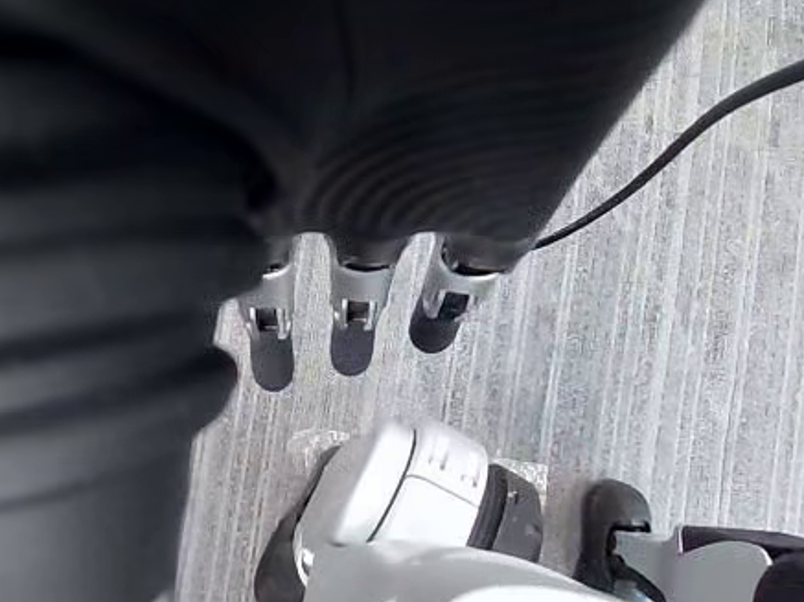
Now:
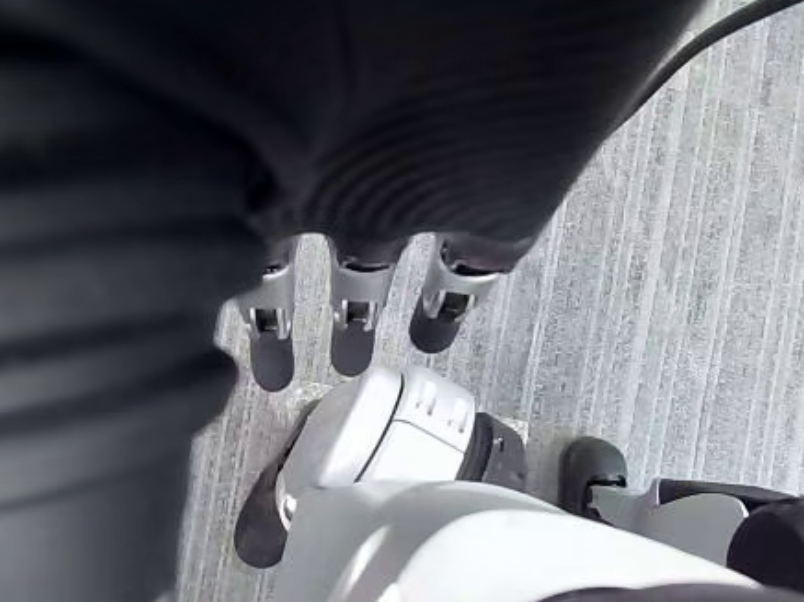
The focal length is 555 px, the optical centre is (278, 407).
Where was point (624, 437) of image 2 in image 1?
[646, 479]
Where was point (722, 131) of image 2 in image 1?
[731, 174]
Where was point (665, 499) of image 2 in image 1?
[688, 547]
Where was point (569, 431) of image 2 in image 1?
[589, 474]
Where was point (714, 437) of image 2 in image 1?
[739, 477]
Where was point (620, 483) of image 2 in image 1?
[644, 528]
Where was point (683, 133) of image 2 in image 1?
[692, 177]
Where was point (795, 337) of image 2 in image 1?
out of view
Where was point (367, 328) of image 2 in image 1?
on the gripper
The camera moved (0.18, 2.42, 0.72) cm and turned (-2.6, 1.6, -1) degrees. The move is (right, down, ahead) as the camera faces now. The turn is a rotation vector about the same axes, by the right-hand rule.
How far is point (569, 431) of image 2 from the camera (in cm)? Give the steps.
In image 1: (589, 474)
Lens distortion: small
Corrected for the turn = (589, 474) rotated by (2.6, -1.6, 1) degrees = (567, 453)
Parallax in y = 453 - 431 = 22 px
Pixels from centre = 453 - 407 = 46 px
Depth = (focal length * move down - pixels from centre * move ahead) / parallax = (555 * 2.42 - 46 * 0.72) / 22 = (1343.1 - 33.12) / 22 = 1309.98 / 22 = 59.5 cm
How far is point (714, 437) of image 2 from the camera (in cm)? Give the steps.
In image 1: (739, 477)
Lens distortion: small
Corrected for the turn = (739, 477) rotated by (2.6, -1.6, 1) degrees = (710, 458)
Parallax in y = 458 - 437 = 21 px
Pixels from centre = 458 - 407 = 51 px
Depth = (focal length * move down - pixels from centre * move ahead) / parallax = (555 * 2.42 - 51 * 0.72) / 21 = (1343.1 - 36.72) / 21 = 1306.38 / 21 = 62.2 cm
